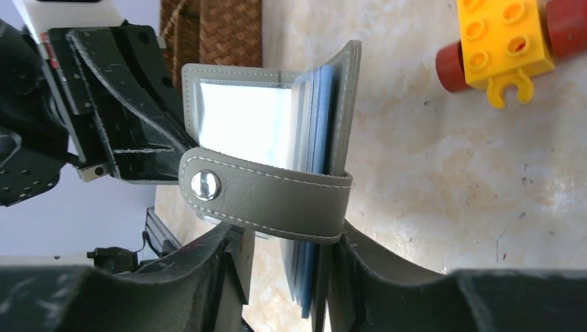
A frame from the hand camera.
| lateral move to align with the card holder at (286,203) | Right by 2 millimetres |
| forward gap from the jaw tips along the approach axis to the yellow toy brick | 44 millimetres |
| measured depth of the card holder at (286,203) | 86 millimetres |
